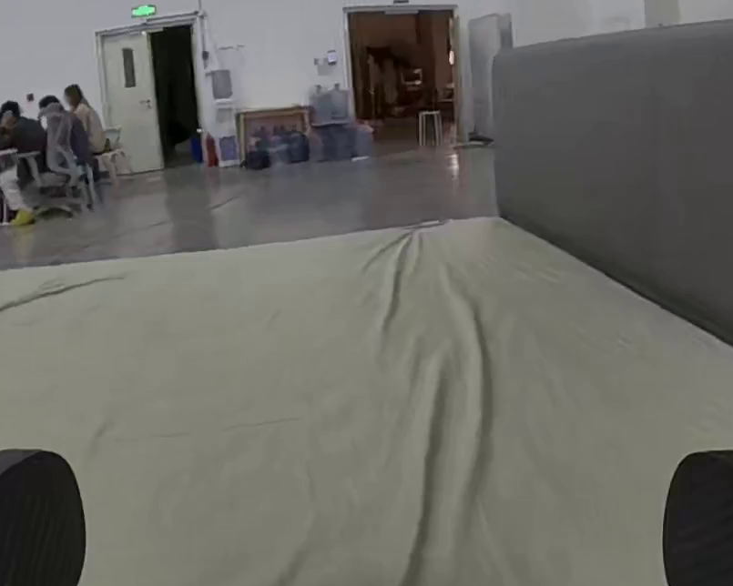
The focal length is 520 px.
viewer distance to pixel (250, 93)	644 cm
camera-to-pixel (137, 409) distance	71 cm
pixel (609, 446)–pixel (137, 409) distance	64 cm
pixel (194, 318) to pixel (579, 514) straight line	79 cm
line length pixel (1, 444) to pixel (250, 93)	658 cm
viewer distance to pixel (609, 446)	57 cm
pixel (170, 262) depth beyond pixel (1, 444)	75 cm
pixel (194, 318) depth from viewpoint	101 cm
